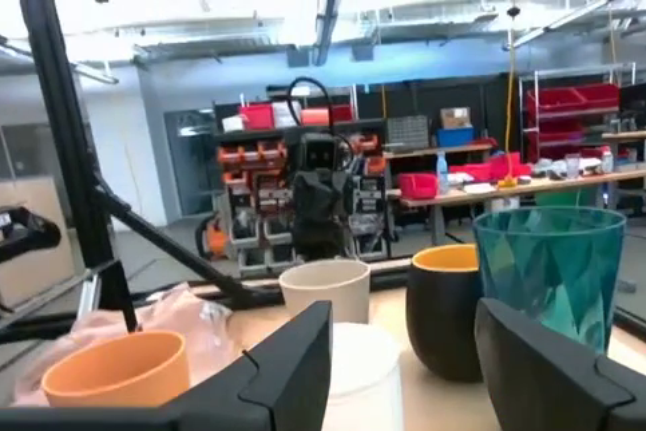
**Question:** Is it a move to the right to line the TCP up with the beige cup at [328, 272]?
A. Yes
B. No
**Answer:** B

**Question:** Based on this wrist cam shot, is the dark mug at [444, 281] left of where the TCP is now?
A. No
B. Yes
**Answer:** A

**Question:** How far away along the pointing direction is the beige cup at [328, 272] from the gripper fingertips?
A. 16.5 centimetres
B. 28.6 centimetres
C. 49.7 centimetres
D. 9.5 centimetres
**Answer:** B

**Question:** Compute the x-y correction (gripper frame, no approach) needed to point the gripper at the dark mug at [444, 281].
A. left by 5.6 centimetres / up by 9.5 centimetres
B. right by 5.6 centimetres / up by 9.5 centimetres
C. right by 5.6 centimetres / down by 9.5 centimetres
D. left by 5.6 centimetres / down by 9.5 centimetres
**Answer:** C

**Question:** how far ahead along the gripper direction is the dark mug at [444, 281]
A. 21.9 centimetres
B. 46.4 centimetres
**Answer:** A

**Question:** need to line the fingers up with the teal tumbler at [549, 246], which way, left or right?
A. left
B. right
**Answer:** B

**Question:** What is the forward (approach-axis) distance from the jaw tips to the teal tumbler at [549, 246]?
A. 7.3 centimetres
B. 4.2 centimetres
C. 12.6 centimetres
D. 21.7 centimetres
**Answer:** C

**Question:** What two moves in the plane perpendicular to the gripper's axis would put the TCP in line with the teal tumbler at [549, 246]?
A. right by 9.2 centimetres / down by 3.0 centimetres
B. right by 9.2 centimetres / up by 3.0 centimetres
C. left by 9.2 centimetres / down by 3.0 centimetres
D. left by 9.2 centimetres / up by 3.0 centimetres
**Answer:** A

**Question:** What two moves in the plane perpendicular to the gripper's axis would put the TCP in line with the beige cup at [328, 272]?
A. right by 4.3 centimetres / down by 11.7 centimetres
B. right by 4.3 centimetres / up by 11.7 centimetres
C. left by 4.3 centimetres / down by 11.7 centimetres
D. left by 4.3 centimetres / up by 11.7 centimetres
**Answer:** C

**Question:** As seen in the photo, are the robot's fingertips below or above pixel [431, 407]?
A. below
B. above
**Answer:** B

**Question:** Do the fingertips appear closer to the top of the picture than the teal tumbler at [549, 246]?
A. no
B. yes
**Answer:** A

